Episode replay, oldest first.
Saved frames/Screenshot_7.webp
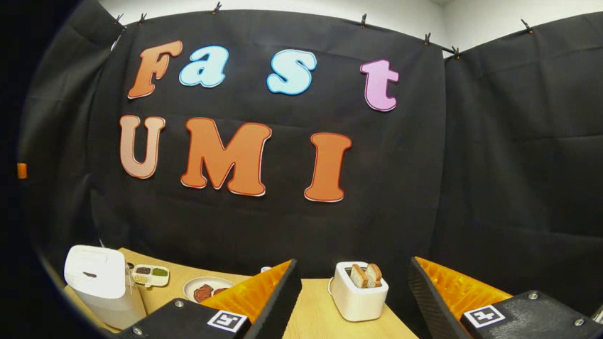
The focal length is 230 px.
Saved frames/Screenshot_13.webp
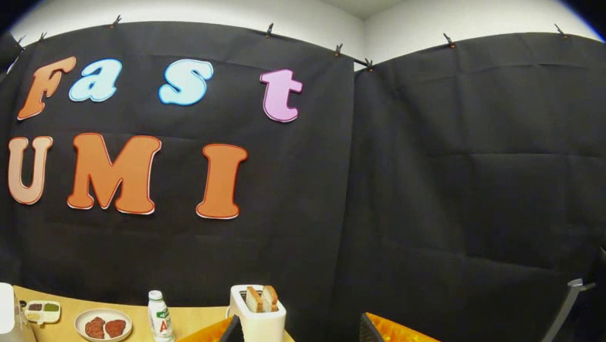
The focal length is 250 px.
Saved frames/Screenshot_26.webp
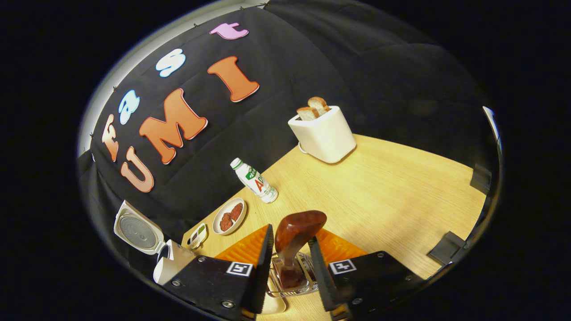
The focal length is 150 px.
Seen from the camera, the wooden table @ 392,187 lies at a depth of 24.2 cm.
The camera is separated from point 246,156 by 71.9 cm.
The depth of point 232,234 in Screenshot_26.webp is 43.1 cm.
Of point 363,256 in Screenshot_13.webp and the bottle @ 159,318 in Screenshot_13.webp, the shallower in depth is the bottle @ 159,318 in Screenshot_13.webp.
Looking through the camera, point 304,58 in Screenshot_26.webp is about 59.2 cm away.
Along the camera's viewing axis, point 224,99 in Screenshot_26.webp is 58.3 cm out.
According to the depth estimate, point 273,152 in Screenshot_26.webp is 74.8 cm from the camera.
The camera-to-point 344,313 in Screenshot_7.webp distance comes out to 54.0 cm.
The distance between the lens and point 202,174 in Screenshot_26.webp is 68.7 cm.
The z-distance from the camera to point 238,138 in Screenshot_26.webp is 67.7 cm.
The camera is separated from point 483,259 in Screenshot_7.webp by 61.4 cm.
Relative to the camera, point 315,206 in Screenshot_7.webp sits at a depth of 91.2 cm.
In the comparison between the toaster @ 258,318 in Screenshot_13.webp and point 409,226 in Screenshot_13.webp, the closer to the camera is the toaster @ 258,318 in Screenshot_13.webp.
